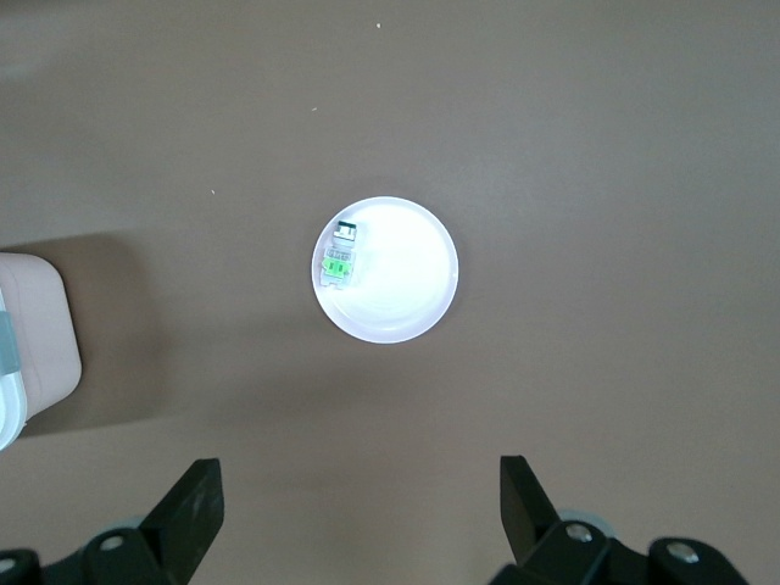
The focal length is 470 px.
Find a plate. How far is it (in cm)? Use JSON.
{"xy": [399, 265], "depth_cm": 60.3}
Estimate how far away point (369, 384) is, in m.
0.624
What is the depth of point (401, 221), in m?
0.596
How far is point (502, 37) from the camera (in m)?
0.572
